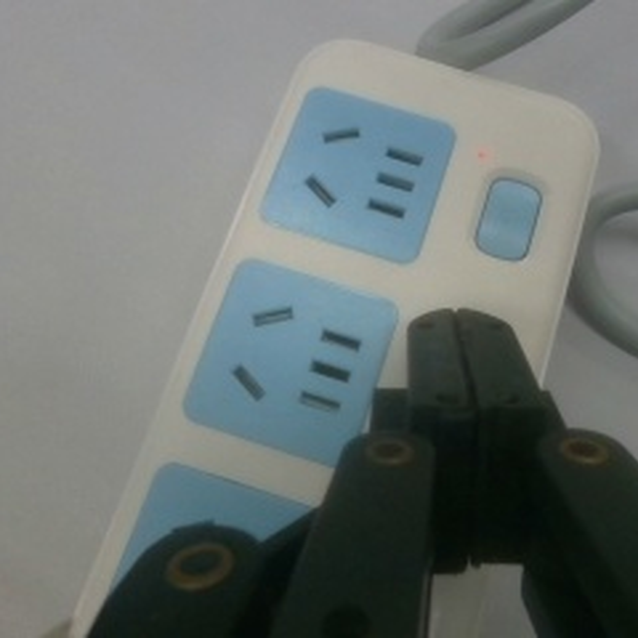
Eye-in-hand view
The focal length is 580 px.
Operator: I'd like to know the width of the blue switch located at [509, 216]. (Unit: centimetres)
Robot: 1.2 centimetres
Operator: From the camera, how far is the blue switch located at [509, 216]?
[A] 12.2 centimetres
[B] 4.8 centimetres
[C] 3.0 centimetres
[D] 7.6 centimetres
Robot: [A]
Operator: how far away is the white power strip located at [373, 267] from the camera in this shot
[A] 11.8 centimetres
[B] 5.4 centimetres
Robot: [A]
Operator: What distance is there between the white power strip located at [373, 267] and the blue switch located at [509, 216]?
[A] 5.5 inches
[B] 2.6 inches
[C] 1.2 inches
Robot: [C]
